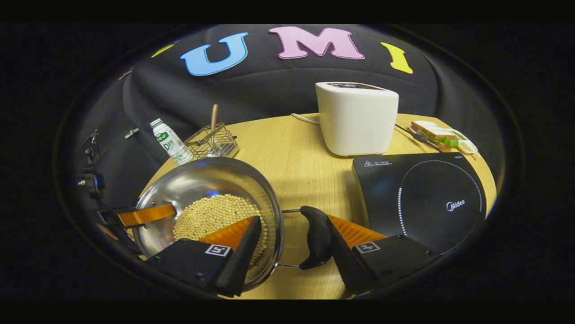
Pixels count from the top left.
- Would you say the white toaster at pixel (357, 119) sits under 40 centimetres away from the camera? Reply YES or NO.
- YES
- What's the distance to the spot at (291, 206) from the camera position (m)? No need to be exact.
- Roughly 0.20 metres.
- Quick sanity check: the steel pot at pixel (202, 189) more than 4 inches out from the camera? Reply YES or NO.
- YES
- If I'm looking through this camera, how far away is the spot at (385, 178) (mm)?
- Close to 145 millimetres.
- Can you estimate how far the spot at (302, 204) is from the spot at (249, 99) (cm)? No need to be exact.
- Somewhere around 62 centimetres.
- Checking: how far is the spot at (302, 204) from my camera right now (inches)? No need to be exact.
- Around 8 inches.
